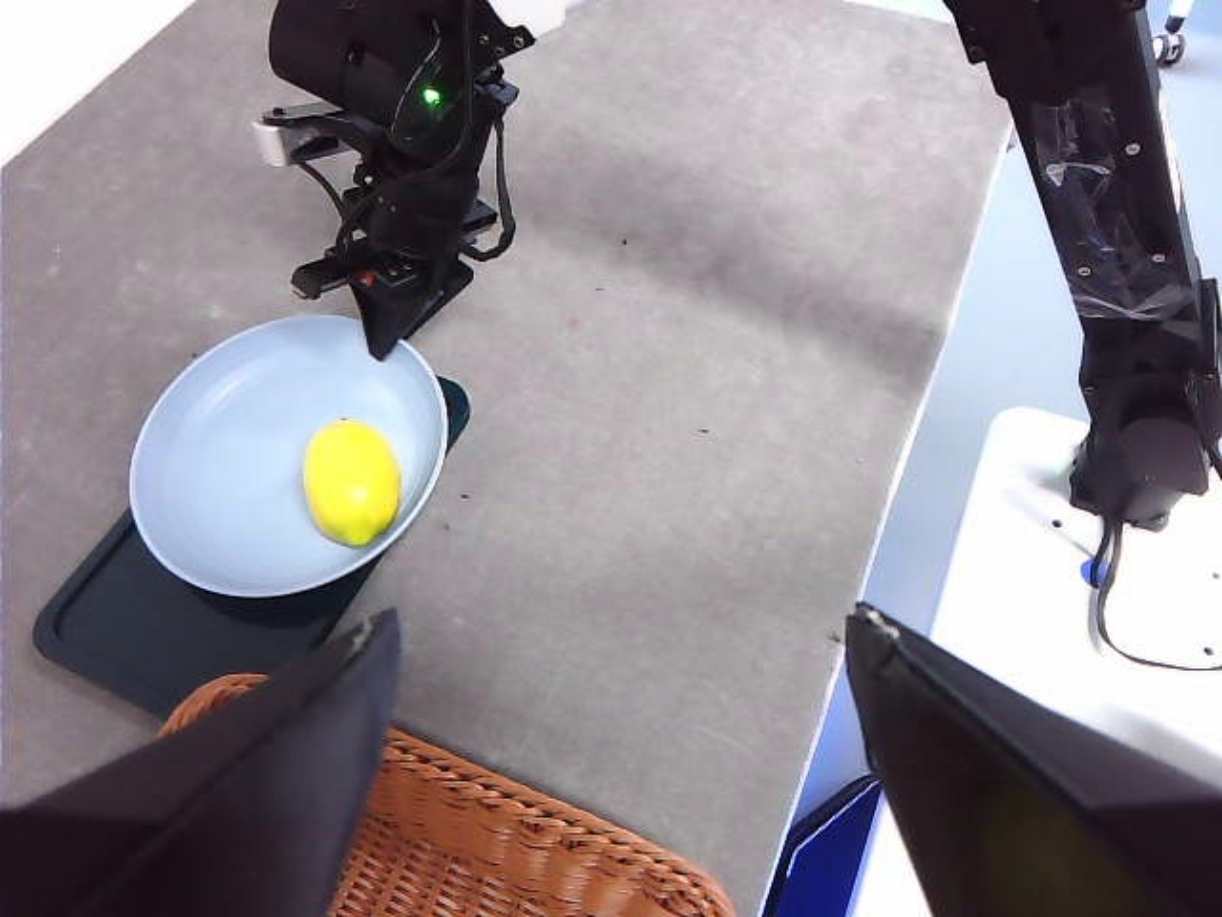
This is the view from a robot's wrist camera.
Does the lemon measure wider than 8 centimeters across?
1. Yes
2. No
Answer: 2. No
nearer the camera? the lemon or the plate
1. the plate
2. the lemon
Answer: 2. the lemon
